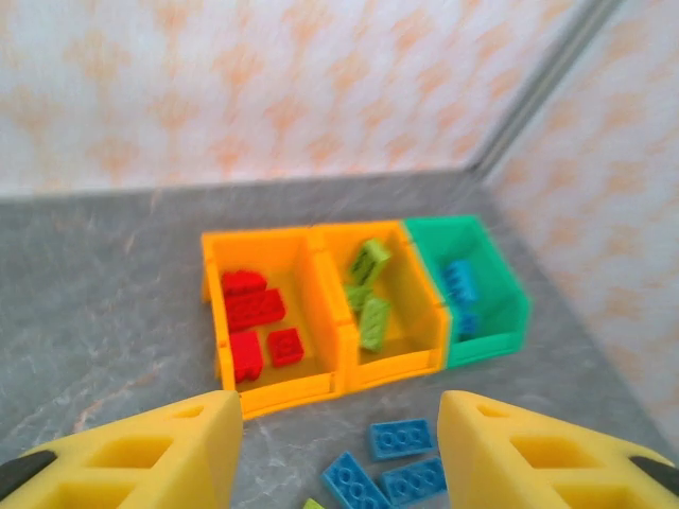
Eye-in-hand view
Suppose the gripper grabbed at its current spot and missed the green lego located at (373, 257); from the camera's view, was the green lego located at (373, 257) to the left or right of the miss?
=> Right
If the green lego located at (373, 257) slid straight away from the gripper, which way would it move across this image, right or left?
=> Right
